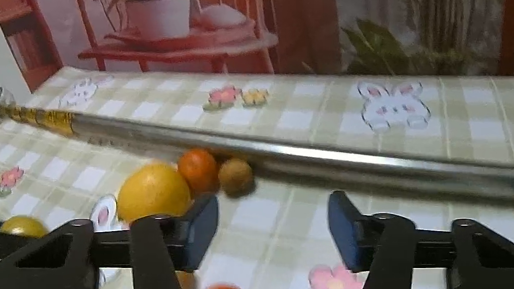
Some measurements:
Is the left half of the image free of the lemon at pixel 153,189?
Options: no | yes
no
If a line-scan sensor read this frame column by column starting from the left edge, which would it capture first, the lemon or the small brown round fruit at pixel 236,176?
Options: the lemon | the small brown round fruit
the lemon
